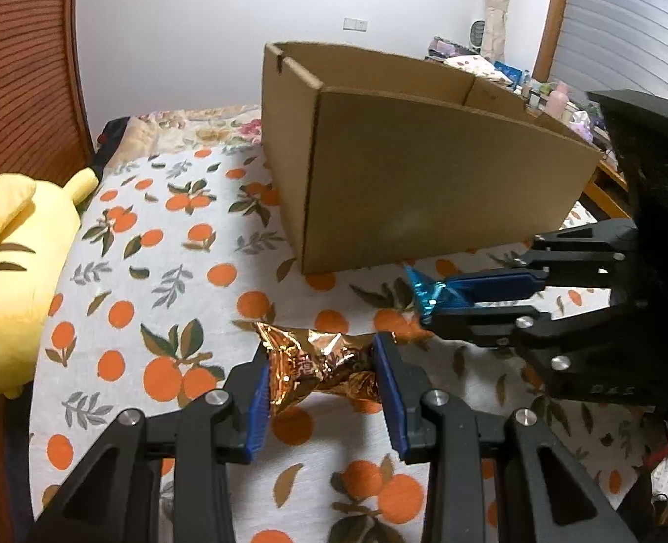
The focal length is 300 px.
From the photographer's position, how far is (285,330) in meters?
0.114

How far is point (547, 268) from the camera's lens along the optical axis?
13.7 centimetres

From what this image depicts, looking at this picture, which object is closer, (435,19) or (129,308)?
(129,308)

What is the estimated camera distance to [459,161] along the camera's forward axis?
0.526 ft

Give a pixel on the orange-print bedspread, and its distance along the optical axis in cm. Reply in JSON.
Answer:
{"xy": [145, 250], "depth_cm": 19.8}

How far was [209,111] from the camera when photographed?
1099 mm

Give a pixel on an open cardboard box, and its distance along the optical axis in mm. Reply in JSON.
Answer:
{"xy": [425, 180], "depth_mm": 166}

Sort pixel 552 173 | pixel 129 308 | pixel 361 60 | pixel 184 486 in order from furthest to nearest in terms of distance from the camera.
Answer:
pixel 361 60, pixel 552 173, pixel 129 308, pixel 184 486

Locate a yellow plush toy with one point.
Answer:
(13, 279)

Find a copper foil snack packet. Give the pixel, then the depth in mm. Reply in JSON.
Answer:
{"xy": [320, 368], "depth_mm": 108}

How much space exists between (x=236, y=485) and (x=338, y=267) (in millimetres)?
149

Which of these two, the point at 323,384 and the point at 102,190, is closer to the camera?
the point at 323,384

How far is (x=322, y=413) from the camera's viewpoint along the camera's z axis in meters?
0.142

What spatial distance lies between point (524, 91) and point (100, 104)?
2.752 meters

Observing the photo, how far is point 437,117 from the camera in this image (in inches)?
5.22

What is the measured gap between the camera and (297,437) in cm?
13.2

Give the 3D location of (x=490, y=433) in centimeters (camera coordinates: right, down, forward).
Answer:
(4.3, 4.5, 6.7)

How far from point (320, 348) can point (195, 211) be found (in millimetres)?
184

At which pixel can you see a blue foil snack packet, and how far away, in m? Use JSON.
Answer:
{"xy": [423, 291], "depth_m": 0.152}

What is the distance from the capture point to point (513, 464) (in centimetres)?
5.5

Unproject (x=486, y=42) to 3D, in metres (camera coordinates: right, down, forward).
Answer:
(1.064, -1.568, 1.432)

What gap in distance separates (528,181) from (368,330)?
169 millimetres
